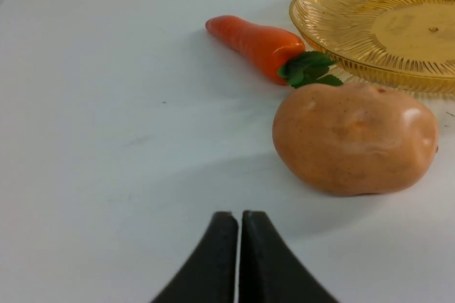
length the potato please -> The estimate for the length of the potato is 3.7 inches.
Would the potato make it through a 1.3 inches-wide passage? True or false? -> False
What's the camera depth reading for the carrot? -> The estimated depth of the carrot from the camera is 13.8 inches.
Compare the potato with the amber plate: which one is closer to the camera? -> Of the potato and the amber plate, the lower depth value goes to the potato.
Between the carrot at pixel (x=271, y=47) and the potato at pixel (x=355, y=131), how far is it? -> The straight-line distance between the potato at pixel (x=355, y=131) and the carrot at pixel (x=271, y=47) is 5.1 inches.
